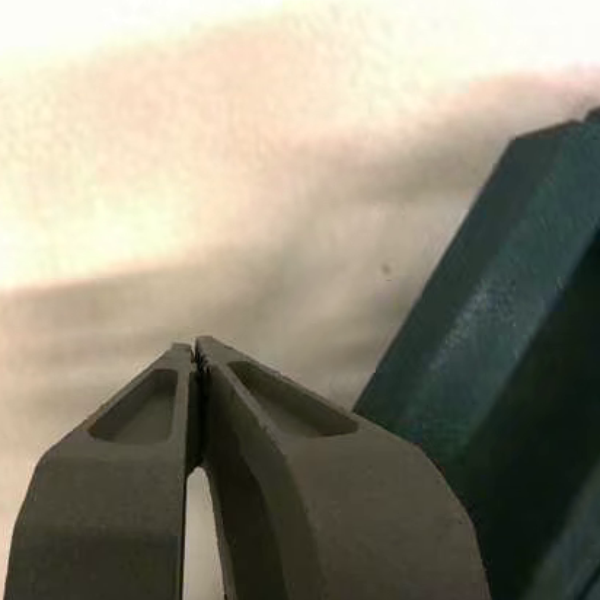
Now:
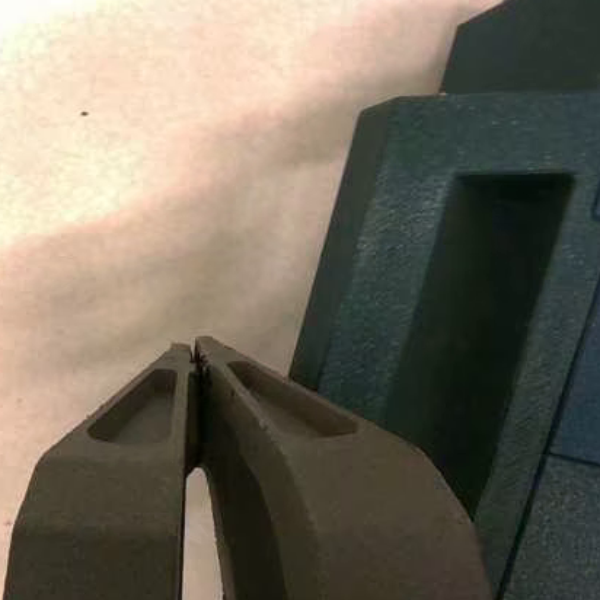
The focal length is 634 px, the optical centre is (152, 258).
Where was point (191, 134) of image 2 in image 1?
hidden
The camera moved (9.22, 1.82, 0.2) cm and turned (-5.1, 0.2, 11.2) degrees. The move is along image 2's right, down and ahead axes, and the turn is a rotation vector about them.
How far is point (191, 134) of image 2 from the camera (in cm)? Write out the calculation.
In image 1: hidden, so can't triangulate
Depth by eye ≈ 19.1 cm
